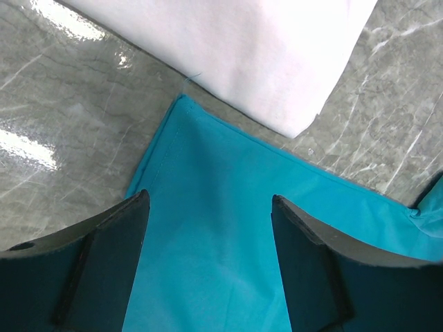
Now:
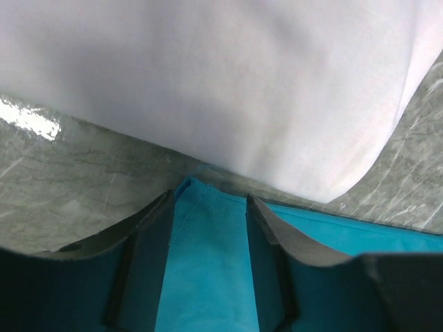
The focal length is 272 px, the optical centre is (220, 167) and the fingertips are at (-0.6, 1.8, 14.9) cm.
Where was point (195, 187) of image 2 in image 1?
[181, 111]
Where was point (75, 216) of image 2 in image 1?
[78, 119]
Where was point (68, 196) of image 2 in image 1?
[74, 99]
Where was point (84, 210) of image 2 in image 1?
[86, 115]
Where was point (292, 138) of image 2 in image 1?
[260, 62]
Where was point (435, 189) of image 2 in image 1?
[392, 150]
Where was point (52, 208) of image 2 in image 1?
[60, 108]
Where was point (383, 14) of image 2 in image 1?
out of view
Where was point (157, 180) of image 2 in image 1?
[149, 95]
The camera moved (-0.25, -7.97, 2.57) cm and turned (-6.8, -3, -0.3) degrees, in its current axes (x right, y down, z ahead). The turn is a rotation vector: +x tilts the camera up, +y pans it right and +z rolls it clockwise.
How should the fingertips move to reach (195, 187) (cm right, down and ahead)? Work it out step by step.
Same point in image 1: (181, 111)
Lens distortion: small
Without the rotation = (181, 111) rotated by (6.8, 3, 0.3) degrees = (195, 77)
Parallax in y = 77 - 187 = -110 px
Pixels from centre = 77 - 167 = -90 px
Depth = (focal length * move down - pixels from centre * move ahead) / parallax = (272 * (-7.97) - (-90) * 2.57) / (-110) = (-2167.84 - (-231.3)) / (-110) = -1936.54 / (-110) = 17.6 cm
Right of the camera = (x - centre x) * depth / focal length = (195 - 220) * 17.6 / 272 = -1.6 cm
Down from the camera = (y - centre y) * depth / focal length = (187 - 167) * 17.6 / 272 = 1.3 cm
Offset = (right, down, depth) - fingertips = (-1.6, 1.3, 17.6) - (-0.6, 1.8, 14.9) = (-1.0, -0.5, 2.7) cm
Between the fingers? no
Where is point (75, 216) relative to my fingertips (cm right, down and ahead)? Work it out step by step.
Same point in image 1: (78, 119)
Lens distortion: small
Without the rotation = (78, 119) rotated by (6.8, 3, 0.3) degrees = (92, 86)
Parallax in y = 86 - 216 = -130 px
Pixels from centre = 86 - 167 = -81 px
Depth = (focal length * move down - pixels from centre * move ahead) / parallax = (272 * (-7.97) - (-81) * 2.57) / (-130) = (-2167.84 - (-208.17)) / (-130) = -1959.67 / (-130) = 15.1 cm
Right of the camera: about -8.2 cm
Down from the camera: about 2.8 cm
Offset = (right, down, depth) - fingertips = (-8.2, 2.8, 15.1) - (-0.6, 1.8, 14.9) = (-7.6, 1.0, 0.2) cm
Between the fingers? no
